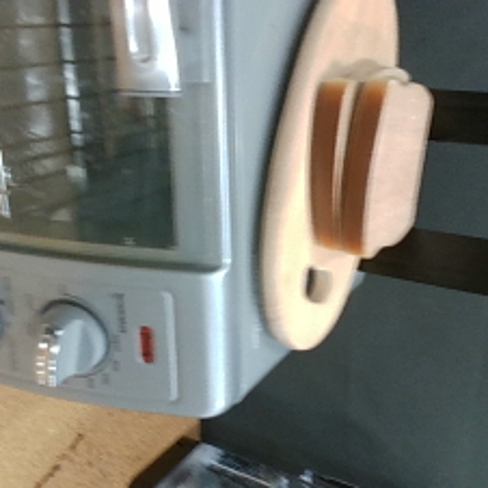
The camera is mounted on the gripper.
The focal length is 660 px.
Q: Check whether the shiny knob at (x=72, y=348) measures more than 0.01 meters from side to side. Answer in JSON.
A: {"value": true}
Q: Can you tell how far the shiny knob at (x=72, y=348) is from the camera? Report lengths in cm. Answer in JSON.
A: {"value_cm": 31.2}
